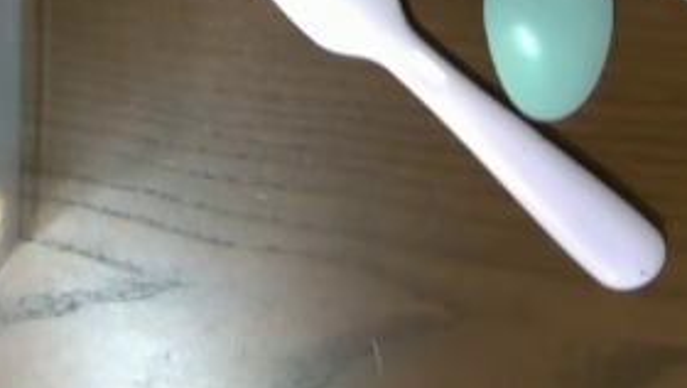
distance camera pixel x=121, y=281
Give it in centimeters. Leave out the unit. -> 24.3
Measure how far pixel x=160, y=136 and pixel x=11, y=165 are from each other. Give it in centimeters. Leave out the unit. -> 4.7
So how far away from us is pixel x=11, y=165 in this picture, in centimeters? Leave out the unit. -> 23.2
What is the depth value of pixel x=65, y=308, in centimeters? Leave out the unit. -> 24.5
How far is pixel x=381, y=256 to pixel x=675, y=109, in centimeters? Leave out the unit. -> 9.3
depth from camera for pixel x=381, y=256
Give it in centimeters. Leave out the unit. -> 24.3
